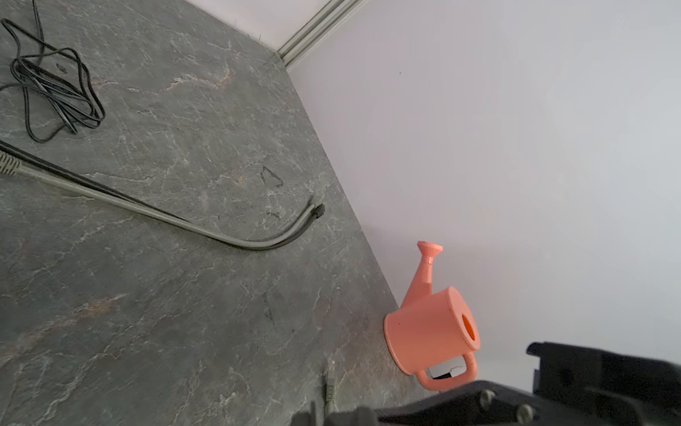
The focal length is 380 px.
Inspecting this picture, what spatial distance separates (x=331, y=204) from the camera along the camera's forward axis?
26.91 inches

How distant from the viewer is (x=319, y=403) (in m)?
0.415

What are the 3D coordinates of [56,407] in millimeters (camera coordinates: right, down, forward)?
(-170, 109, 222)

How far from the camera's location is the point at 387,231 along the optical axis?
0.798 meters

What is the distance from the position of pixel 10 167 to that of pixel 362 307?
1.521ft

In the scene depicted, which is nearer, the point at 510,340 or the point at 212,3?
the point at 212,3

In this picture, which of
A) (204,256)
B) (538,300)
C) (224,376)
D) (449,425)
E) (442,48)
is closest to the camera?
(449,425)

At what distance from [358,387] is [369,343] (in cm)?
8.2

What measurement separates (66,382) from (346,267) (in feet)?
1.396

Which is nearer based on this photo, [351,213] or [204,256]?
[204,256]

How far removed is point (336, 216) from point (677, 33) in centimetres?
58.9

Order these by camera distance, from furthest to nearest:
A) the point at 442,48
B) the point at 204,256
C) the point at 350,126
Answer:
the point at 350,126 → the point at 442,48 → the point at 204,256

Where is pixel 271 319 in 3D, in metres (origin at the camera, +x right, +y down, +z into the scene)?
(-0.075, 0.107, 0.415)

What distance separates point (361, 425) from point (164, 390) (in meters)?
0.252

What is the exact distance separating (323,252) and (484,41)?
1.557 feet

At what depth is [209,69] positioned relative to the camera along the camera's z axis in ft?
1.808

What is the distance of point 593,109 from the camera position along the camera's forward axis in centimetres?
66.3

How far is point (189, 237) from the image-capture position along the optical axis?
372 mm

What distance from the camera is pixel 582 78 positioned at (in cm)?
66.7

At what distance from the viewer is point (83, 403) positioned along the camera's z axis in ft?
0.771

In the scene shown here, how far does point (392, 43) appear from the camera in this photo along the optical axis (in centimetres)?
78.7

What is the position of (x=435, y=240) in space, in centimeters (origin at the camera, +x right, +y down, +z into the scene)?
(18.5, 5.1, 76.6)

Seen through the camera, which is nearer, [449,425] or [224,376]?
[449,425]
